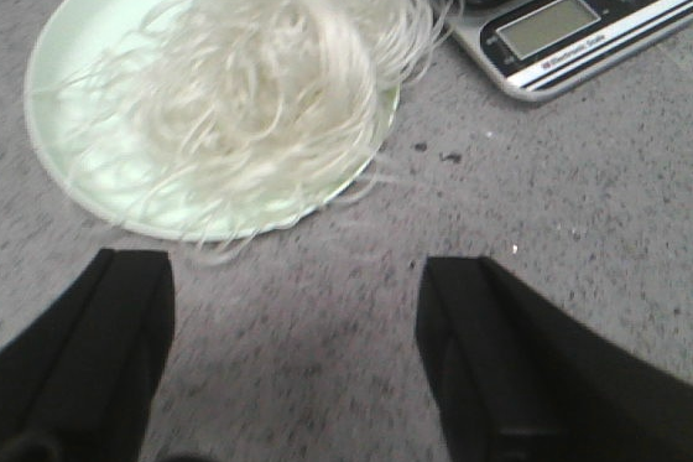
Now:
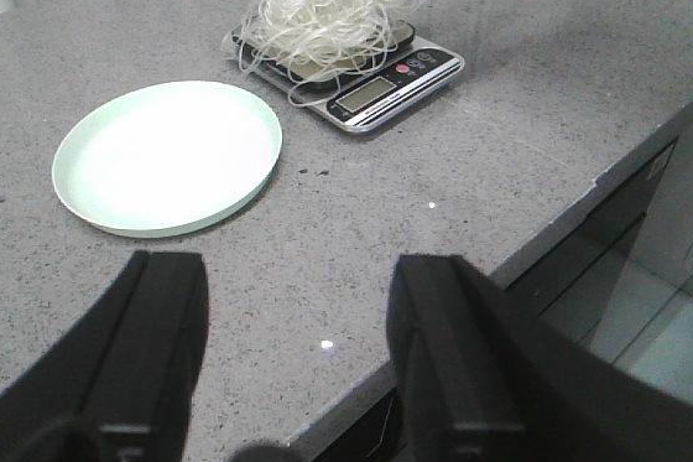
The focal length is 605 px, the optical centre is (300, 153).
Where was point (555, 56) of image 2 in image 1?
out of view
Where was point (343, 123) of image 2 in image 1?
[504, 79]
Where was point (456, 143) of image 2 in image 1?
[675, 143]
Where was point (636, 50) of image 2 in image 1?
out of view
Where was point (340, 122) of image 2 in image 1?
[500, 75]
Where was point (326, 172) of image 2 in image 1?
[456, 157]
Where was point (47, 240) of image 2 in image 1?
[12, 195]
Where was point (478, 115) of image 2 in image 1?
out of view
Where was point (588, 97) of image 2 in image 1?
out of view
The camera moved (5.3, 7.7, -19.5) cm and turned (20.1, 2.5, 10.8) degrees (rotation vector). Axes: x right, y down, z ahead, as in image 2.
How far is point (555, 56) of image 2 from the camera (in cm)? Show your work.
Same point in image 1: out of view, so can't triangulate
Depth by eye ~ 58.7 cm
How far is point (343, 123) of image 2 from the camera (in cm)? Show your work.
Same point in image 1: (504, 79)
Lens distortion: small
Without the rotation = (504, 79) rotated by (-20.1, -2.5, -10.8) degrees = (479, 257)
Disparity in x = 479 - 343 = 136 px
Pixels from centre = 479 - 300 = 179 px
Depth = (focal length * move right - pixels from centre * move ahead) / disparity = (605 * 5.3 - 179 * (-19.5)) / 136 = (3206.5 - (-3490.5)) / 136 = 6697 / 136 = 49.2 cm
